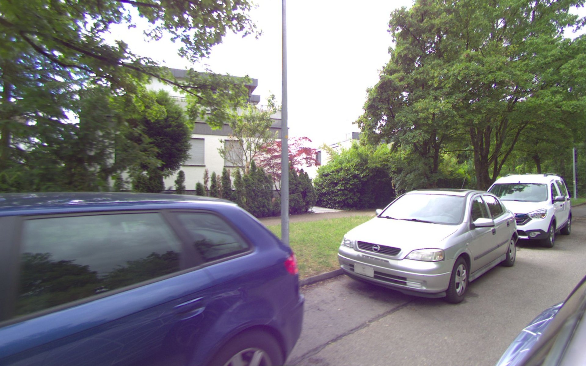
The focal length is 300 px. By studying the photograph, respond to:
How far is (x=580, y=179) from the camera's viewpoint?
28.7 metres

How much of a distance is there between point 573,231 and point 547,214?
346 centimetres

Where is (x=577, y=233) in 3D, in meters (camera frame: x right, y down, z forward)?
(8.67, 1.56, 9.10)

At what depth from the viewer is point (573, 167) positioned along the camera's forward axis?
1080 inches

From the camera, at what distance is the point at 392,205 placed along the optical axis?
214 inches

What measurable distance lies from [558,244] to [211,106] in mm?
9053

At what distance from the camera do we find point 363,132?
49.4 feet

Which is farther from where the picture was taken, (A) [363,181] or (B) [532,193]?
(A) [363,181]

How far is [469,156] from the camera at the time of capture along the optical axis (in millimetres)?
31894

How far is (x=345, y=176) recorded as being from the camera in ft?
51.9

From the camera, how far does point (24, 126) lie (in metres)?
3.52

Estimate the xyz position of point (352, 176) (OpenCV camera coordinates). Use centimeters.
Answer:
(337, -14, 1607)

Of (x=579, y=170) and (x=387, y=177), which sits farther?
(x=579, y=170)

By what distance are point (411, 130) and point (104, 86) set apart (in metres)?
10.6

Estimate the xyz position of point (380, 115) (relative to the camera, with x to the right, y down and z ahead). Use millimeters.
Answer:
(4070, -2759, 13511)

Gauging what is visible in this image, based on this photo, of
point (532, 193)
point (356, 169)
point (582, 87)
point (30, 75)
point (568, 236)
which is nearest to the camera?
point (30, 75)

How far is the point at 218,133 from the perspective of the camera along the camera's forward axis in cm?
1740

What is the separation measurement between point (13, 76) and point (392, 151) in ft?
49.2

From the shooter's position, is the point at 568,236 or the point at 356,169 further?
the point at 356,169

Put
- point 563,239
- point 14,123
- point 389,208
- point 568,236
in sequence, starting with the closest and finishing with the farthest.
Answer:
point 14,123 → point 389,208 → point 563,239 → point 568,236

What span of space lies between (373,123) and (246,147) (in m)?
5.58

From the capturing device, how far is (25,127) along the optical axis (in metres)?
3.23

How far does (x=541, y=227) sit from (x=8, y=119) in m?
9.76
